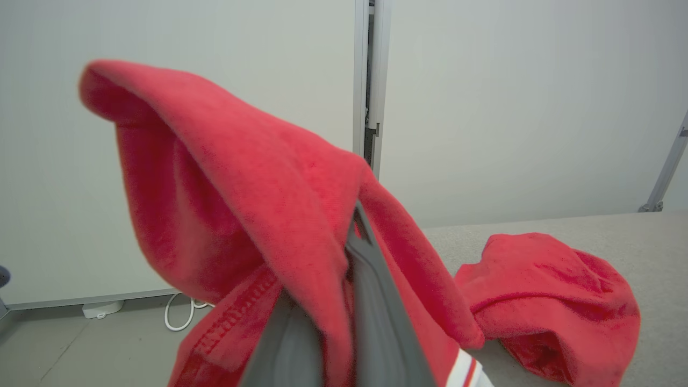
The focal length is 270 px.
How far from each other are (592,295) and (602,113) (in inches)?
33.64

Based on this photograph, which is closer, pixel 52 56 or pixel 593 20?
pixel 52 56

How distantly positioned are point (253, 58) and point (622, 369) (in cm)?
67.9

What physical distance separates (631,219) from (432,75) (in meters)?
0.49

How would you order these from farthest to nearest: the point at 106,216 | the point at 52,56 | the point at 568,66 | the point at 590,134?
the point at 590,134, the point at 568,66, the point at 106,216, the point at 52,56

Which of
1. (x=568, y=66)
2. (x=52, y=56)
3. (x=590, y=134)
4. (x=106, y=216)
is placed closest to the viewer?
(x=52, y=56)

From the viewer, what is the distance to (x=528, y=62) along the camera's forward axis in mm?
649

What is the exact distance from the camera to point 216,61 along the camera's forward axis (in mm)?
533

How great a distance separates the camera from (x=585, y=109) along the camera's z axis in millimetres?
731

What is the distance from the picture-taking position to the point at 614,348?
0.19 m

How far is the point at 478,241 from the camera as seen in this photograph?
0.42m

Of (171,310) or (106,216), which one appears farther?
(171,310)

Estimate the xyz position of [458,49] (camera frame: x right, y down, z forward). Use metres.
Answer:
(0.277, -0.335, 0.611)

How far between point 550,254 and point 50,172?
2.917ft

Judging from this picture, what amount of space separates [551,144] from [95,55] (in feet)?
3.74

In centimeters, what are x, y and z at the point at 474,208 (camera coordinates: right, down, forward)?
(41.4, 5.3, 81.0)

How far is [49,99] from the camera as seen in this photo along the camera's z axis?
1.624 feet

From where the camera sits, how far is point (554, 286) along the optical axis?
210 millimetres

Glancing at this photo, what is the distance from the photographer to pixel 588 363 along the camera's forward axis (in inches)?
6.91

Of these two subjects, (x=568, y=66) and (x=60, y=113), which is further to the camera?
(x=568, y=66)

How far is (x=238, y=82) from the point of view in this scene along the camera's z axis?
1.823 ft

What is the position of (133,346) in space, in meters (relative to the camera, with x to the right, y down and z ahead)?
(-0.523, 0.391, 0.638)

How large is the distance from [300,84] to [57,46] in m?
0.47
